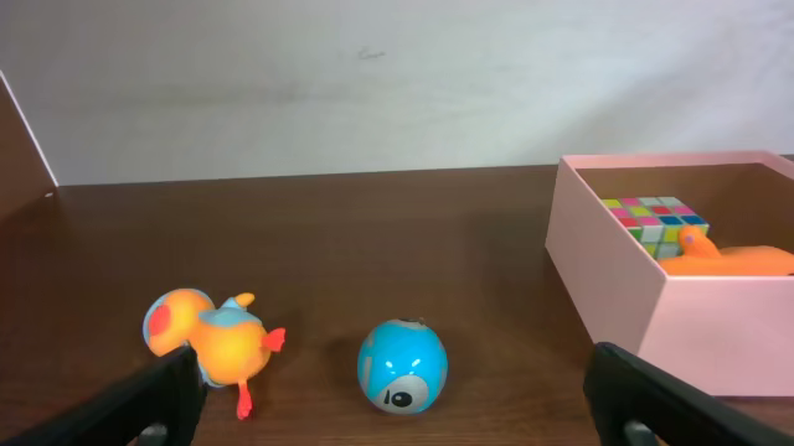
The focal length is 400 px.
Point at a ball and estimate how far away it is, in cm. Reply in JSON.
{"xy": [403, 353], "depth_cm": 24.4}
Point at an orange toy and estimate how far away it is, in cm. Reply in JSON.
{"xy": [225, 333], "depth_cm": 27.3}
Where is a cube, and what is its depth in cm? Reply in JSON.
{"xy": [654, 217], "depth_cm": 35.8}
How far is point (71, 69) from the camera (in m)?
0.546
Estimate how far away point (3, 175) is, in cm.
55.0
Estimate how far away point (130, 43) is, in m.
0.530
